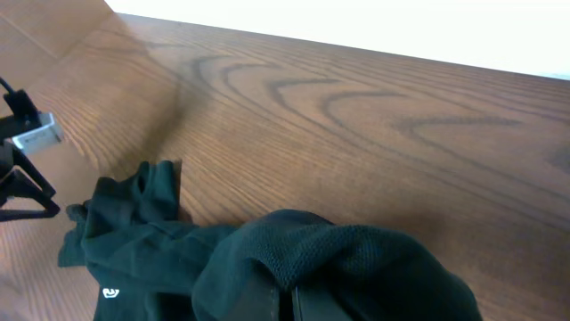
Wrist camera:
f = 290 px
For my depth test, please say which of the spot at 201,86 and the spot at 392,218 is the farther object. Format: JSON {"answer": "spot at 201,86"}
Note to self: check how much farther the spot at 121,104 is from the camera than the spot at 286,31. Give it in millimeters. Format: JSON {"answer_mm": 82}
Judging from the image, how far is the spot at 286,31 from the spot at 201,86, in millimeters? Format: JSON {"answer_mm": 168}
If I'm looking through this camera, how far away is the spot at 297,61, in millimeters? Format: JSON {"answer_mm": 441}
What depth would a depth sensor at the camera report for the spot at 199,31, in millimeters? Format: JSON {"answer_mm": 595}
What's the distance from my viewpoint to the spot at 61,274, in millimeters? Format: JSON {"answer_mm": 385}
Could you work out the distance between the spot at 392,218 and the spot at 199,31, in millimeters? Format: JSON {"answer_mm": 530}
